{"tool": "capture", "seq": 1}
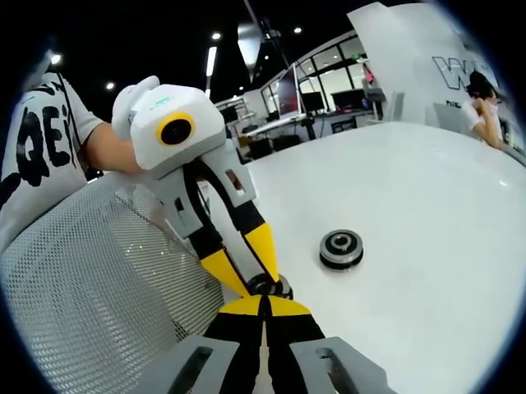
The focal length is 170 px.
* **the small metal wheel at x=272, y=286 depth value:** 5.2 inches
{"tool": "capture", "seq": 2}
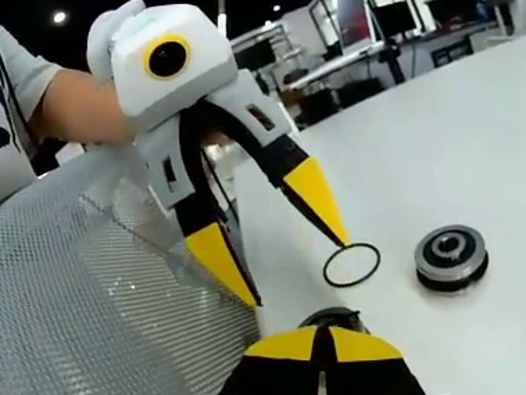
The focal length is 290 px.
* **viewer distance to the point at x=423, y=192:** 8.6 inches
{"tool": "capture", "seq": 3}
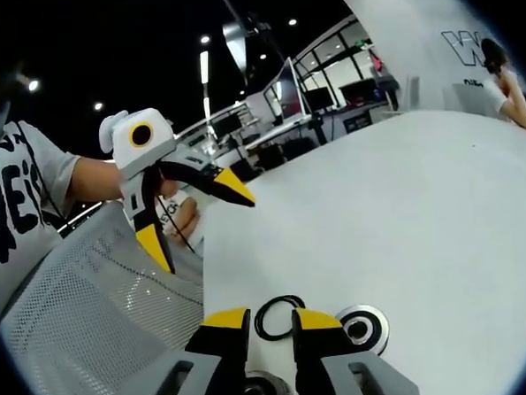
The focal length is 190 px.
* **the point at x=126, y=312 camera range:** 5.9 inches
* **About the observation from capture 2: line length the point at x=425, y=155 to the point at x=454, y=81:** 12.4 inches
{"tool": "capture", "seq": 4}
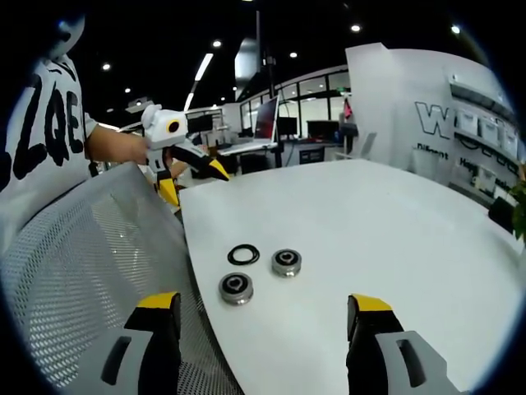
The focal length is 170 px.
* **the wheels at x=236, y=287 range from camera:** 7.3 inches
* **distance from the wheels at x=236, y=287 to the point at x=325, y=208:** 11.5 inches
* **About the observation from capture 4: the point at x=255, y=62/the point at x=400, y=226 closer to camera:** the point at x=400, y=226
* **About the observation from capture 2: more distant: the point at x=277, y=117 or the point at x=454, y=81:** the point at x=454, y=81
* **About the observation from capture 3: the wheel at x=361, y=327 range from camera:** 3.2 inches
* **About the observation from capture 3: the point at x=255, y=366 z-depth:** 3.9 inches
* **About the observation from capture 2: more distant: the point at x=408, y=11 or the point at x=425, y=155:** the point at x=408, y=11
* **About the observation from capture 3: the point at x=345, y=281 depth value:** 5.5 inches
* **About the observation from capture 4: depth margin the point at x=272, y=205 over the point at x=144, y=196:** 5.3 inches
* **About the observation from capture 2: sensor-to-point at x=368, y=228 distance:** 8.6 inches
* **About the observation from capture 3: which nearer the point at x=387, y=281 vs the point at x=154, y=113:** the point at x=387, y=281
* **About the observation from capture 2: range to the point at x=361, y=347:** 3.3 inches
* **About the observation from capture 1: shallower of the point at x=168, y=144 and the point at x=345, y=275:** the point at x=168, y=144
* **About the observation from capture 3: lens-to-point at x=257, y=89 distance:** 159.7 inches
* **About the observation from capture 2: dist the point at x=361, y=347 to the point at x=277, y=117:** 5.0 inches
